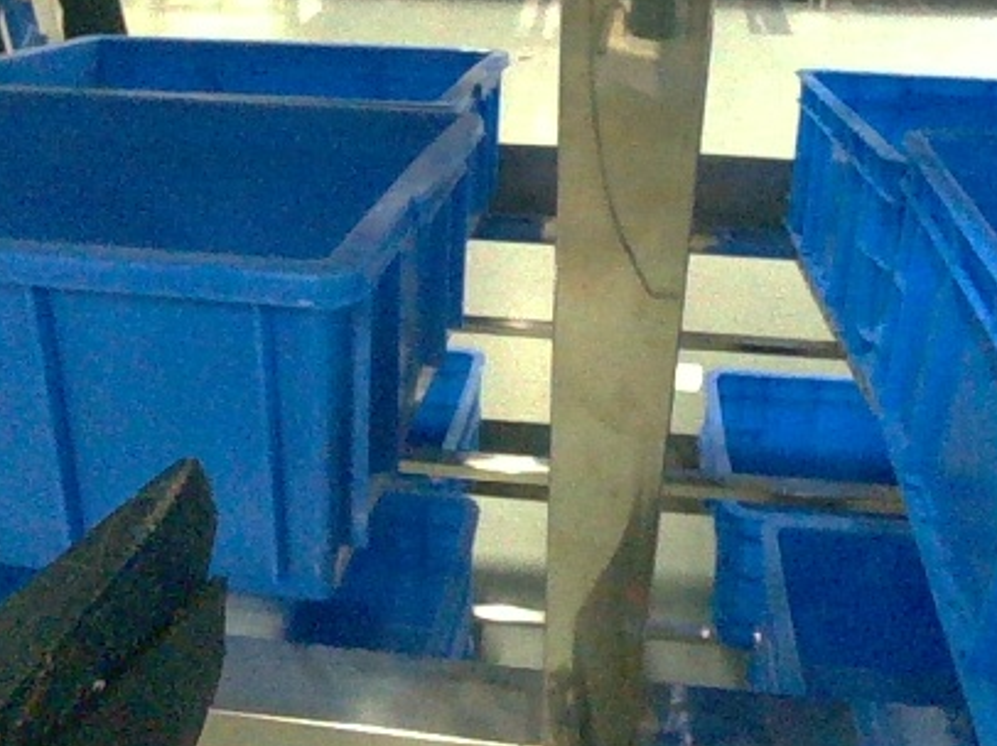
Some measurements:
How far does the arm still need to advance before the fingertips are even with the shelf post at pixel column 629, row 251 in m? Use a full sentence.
Projected onto the approach axis, the distance from the fingertips to the shelf post at pixel column 629, row 251 comes to 0.174 meters.
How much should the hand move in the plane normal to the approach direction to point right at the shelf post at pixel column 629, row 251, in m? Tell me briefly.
Move the gripper 0.018 meters right and 0.077 meters down.
